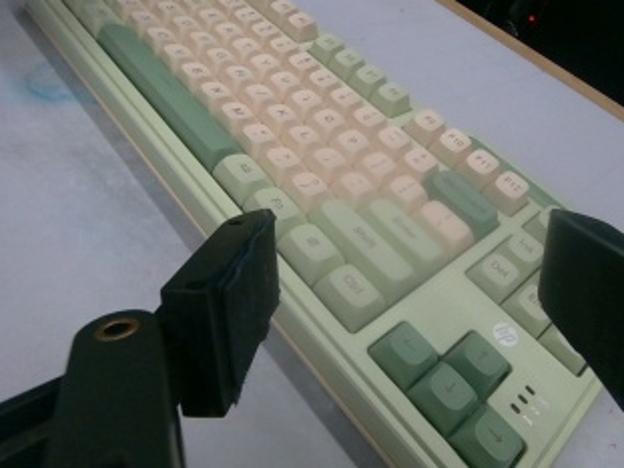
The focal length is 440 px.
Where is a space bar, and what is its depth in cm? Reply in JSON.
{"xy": [205, 137], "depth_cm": 19.1}
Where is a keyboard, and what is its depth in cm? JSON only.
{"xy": [269, 123], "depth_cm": 21.3}
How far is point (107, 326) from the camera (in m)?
0.067
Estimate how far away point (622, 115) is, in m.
0.465
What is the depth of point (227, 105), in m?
0.208
